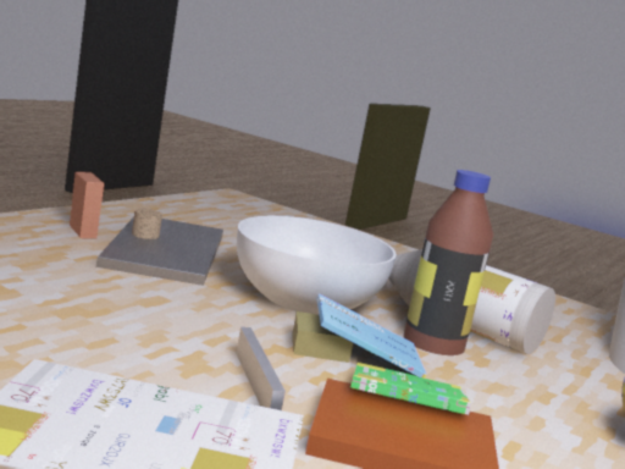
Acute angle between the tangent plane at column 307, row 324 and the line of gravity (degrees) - 90°
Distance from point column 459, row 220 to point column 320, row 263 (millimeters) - 126 mm
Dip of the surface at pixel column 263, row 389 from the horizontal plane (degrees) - 90°
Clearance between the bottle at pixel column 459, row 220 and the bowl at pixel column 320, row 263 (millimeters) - 29 mm
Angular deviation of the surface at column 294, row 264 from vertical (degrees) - 3°
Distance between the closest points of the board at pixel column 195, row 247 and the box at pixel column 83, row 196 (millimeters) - 22 mm
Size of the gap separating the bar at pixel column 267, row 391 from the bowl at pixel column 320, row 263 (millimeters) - 94 mm
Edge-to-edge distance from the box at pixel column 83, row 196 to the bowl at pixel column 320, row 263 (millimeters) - 161 mm
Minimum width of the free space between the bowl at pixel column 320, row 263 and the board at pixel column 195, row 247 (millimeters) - 35 mm
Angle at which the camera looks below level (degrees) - 14°
